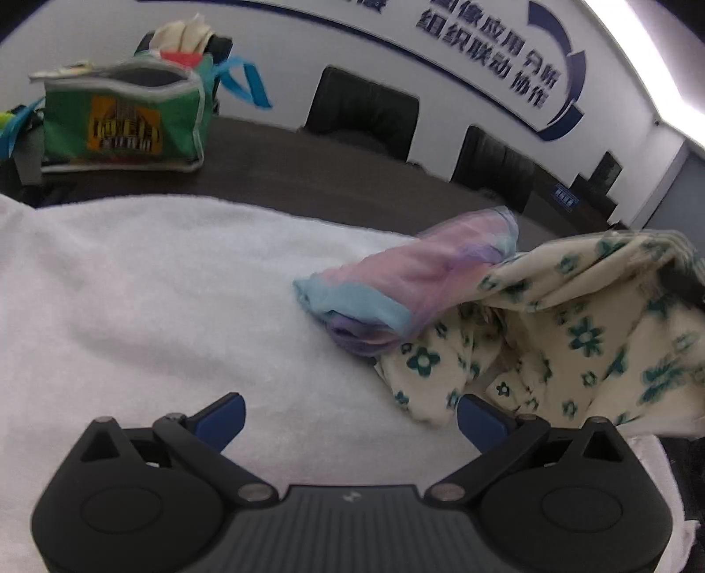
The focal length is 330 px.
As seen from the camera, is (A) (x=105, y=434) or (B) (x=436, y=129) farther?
(B) (x=436, y=129)

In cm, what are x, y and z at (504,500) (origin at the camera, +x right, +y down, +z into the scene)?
(3.2, 3.9, 5.7)

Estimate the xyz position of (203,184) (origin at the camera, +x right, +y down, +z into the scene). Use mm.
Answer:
(-202, -182, 385)

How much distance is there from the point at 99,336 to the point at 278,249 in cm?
20.0

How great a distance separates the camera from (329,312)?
0.260 metres

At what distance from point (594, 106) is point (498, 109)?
123.7 centimetres

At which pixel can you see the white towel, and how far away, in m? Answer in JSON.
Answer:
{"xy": [131, 300], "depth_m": 0.220}

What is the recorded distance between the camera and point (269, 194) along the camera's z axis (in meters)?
0.425

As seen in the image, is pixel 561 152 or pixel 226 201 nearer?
pixel 226 201

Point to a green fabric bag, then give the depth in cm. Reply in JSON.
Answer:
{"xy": [123, 123], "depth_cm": 30.3}

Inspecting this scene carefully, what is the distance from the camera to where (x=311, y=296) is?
276 mm

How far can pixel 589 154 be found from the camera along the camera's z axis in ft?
8.250

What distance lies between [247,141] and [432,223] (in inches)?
15.30

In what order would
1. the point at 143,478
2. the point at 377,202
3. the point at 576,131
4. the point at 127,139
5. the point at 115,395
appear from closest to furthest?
the point at 143,478 → the point at 115,395 → the point at 127,139 → the point at 377,202 → the point at 576,131

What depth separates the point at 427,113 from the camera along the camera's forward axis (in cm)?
214.7

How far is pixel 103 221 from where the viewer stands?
247mm

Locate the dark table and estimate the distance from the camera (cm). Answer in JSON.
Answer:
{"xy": [331, 176], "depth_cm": 55.0}

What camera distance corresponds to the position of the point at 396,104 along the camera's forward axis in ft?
4.079

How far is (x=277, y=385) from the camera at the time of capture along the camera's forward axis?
0.230 m

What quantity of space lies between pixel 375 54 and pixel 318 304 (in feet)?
7.743
